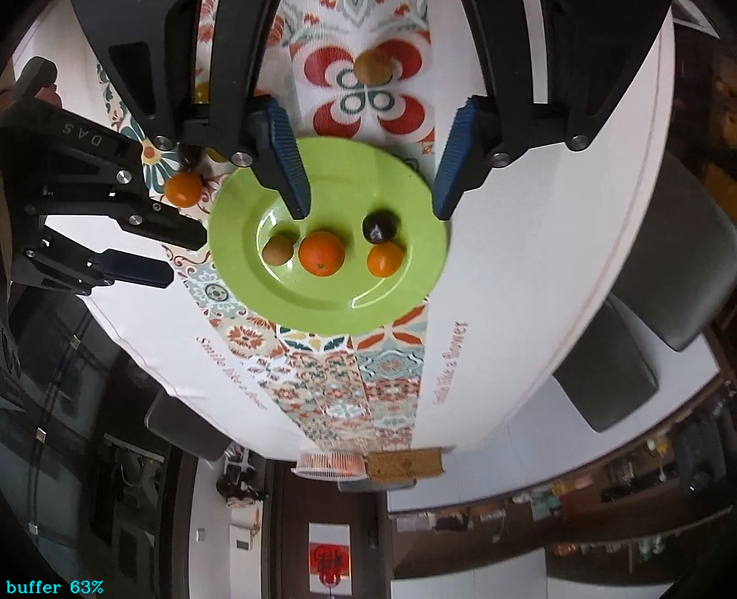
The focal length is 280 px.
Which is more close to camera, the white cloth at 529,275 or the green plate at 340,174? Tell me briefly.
Looks like the green plate.

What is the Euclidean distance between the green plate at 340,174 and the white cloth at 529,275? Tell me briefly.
Straight line: 24.2 centimeters.

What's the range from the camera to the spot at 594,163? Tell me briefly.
The camera is 19.6 centimeters from the spot at 594,163.

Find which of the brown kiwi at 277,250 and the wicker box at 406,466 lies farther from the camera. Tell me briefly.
Farther: the wicker box

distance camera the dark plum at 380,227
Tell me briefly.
I'd estimate 22.3 centimeters.

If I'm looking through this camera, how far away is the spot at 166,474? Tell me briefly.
116.0 centimeters.

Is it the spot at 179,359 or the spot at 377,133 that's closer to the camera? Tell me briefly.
It looks like the spot at 377,133 is nearer.

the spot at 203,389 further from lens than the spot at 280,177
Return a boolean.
true

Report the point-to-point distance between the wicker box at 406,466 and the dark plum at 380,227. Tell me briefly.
About 86.7 centimeters, straight-line.

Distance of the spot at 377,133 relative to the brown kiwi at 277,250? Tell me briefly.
12.7 centimeters or so.

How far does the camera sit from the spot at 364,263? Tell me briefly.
27.2 centimeters or so.

